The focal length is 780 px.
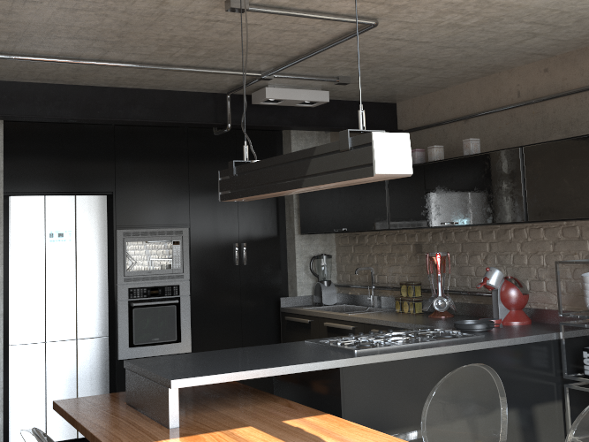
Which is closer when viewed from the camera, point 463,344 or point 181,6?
point 181,6

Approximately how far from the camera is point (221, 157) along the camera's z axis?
6.47 m

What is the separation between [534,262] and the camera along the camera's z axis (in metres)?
4.73

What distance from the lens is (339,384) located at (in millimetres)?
3586

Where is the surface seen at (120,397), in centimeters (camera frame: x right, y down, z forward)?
(-85, 86, 392)

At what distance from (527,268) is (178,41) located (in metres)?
2.50

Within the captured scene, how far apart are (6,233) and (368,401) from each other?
11.0ft

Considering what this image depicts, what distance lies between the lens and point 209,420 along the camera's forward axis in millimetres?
3342

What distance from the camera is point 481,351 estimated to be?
13.0ft

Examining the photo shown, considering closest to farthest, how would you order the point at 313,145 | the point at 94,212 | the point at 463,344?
the point at 463,344 < the point at 94,212 < the point at 313,145

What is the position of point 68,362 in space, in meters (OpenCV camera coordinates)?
(-1.66, 1.03, 5.84)

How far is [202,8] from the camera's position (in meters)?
3.31

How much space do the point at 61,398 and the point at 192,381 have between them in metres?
2.93

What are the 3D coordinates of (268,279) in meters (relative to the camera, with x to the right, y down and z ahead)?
(-0.22, 0.49, 6.63)

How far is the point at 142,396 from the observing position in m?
3.54

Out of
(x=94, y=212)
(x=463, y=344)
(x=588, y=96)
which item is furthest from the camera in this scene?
(x=94, y=212)

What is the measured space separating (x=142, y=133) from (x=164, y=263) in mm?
1049

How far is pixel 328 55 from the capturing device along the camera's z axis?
168 inches

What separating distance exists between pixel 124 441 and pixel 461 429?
1293 mm

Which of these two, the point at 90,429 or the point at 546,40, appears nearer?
the point at 90,429

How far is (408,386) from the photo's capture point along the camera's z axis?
148 inches

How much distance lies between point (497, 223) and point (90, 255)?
308 cm
